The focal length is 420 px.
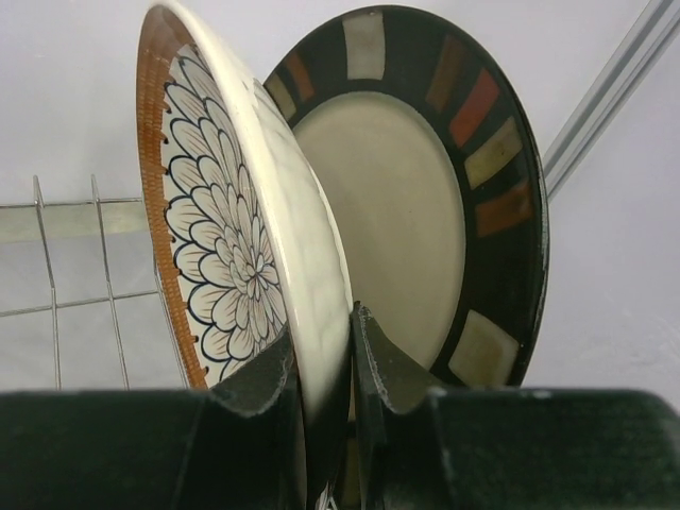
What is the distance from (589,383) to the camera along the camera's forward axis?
0.50 meters

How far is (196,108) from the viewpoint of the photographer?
188 millimetres

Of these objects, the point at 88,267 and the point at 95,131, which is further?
the point at 88,267

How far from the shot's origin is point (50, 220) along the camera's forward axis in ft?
0.89

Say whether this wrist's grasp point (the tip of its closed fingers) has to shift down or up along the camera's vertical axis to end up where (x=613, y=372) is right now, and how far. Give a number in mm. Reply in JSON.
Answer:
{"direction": "down", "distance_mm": 114}

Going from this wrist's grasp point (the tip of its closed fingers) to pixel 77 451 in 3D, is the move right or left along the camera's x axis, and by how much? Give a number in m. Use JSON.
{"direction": "left", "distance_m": 0.018}

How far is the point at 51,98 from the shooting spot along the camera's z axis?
0.24 metres

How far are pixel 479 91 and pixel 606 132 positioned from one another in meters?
0.41

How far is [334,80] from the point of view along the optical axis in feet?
0.66

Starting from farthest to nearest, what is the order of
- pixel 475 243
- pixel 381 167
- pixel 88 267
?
pixel 88 267 > pixel 381 167 > pixel 475 243

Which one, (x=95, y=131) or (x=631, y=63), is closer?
(x=95, y=131)

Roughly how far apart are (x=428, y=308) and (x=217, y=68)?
0.11 meters

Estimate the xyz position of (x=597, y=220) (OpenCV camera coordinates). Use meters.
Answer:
(0.298, -0.041, 0.472)

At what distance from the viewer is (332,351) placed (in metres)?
0.11

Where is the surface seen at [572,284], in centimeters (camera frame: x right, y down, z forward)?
(28.7, 3.5, 50.5)

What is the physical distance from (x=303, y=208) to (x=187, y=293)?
14.6cm

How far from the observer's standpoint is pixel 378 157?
0.604 ft

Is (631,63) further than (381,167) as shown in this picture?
Yes

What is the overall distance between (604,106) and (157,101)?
0.45 meters

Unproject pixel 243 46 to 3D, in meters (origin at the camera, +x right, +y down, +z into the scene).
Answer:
(-0.062, -0.137, 0.269)

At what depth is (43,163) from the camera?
0.26 metres

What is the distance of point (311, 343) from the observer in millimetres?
96

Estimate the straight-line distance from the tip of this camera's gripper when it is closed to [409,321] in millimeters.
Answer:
35

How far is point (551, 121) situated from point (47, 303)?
1.723 ft

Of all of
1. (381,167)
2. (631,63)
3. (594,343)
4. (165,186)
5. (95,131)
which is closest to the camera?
(381,167)

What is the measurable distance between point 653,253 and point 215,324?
1.462 feet

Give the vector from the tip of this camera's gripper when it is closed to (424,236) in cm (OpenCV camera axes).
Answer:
(3.6, -2.8, 1.3)
